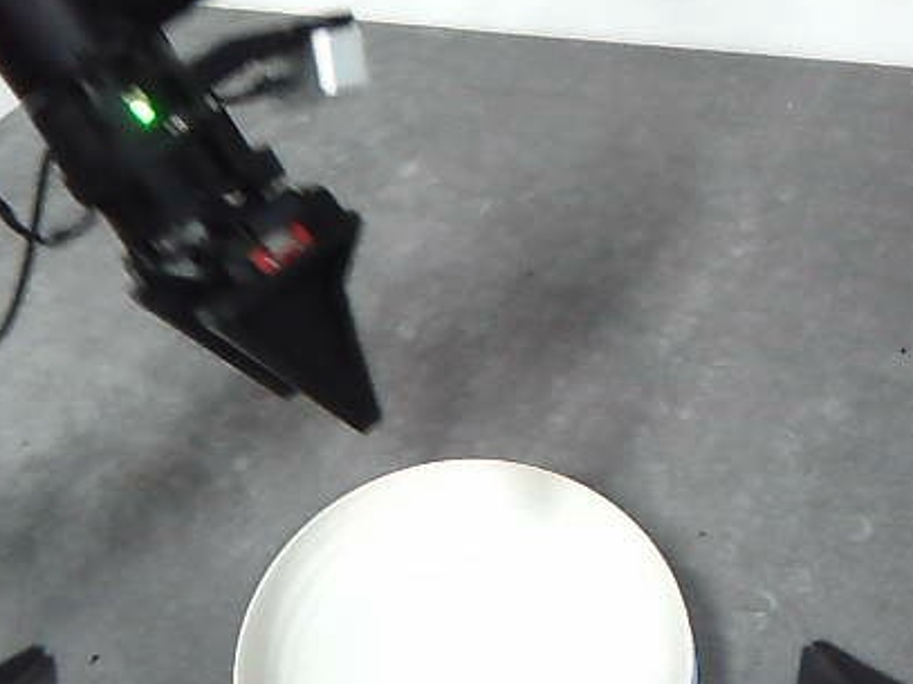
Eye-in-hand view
Which half, bottom or top, does the green light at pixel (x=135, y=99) occupy after the frame is given a three-quarter turn clockwise?
A) top
B) bottom
Answer: B
Suppose the planner mirrors the frame horizontally. Which side, right or left, holds the green light?
A) right
B) left
Answer: A
